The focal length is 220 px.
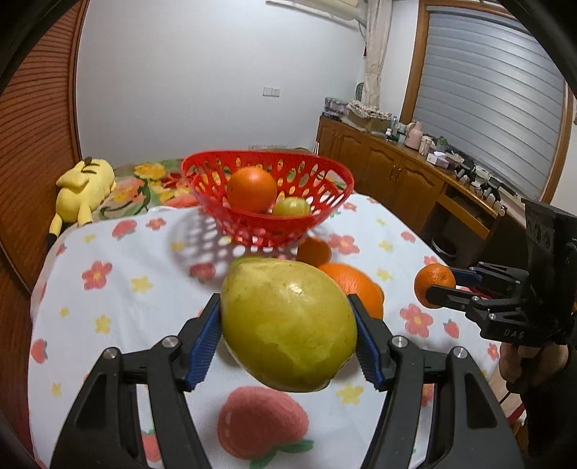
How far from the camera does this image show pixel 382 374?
60 mm

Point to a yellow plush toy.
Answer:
[84,187]

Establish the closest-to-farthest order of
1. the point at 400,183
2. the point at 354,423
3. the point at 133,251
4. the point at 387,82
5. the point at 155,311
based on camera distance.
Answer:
the point at 354,423
the point at 155,311
the point at 133,251
the point at 400,183
the point at 387,82

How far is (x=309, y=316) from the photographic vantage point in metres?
0.081

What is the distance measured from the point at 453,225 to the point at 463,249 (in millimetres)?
199

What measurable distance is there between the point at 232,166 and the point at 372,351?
375 millimetres

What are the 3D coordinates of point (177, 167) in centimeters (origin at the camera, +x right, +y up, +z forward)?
(-63.3, 41.6, 112.6)

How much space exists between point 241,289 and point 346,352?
2.05 inches

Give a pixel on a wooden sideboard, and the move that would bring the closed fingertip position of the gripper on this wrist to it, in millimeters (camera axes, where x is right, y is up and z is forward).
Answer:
[396,172], offset (801, 521, 1305)

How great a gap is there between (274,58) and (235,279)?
7.324ft

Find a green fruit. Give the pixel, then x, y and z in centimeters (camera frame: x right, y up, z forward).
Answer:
[292, 208], at (0.8, 4.4, 31.1)

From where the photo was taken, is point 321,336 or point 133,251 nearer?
point 321,336

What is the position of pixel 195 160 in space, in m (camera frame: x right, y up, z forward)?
(-0.140, 0.121, 0.304)

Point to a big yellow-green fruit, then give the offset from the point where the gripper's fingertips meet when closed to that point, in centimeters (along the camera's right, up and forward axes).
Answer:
[288, 324], offset (0.1, 0.3, -5.2)

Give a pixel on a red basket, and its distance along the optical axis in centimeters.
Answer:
[267,220], 22.8 centimeters

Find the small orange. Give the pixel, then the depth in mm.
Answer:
(435,280), 175 mm

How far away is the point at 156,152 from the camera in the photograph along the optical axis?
66.92 inches

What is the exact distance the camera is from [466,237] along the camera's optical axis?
1.222 meters

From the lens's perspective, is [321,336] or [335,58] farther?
[335,58]

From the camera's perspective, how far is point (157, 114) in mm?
1481

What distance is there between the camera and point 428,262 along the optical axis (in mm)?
346

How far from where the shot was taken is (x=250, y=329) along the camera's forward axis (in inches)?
3.23

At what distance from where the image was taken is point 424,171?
3.969 feet
